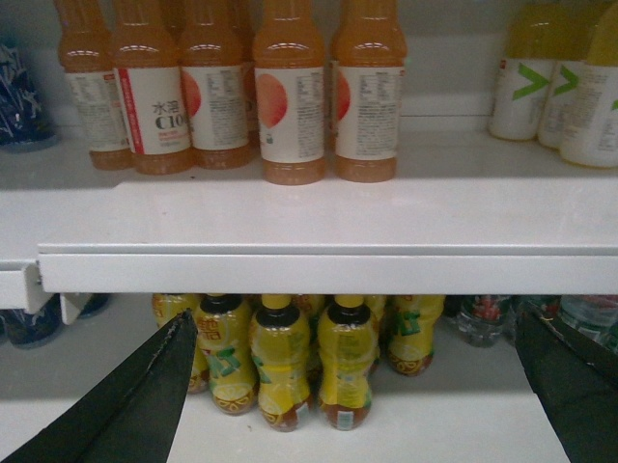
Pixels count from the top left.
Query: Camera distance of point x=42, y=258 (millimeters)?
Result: about 269 mm
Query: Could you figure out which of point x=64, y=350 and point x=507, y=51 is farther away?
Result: point x=64, y=350
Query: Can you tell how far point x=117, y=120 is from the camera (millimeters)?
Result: about 418 mm
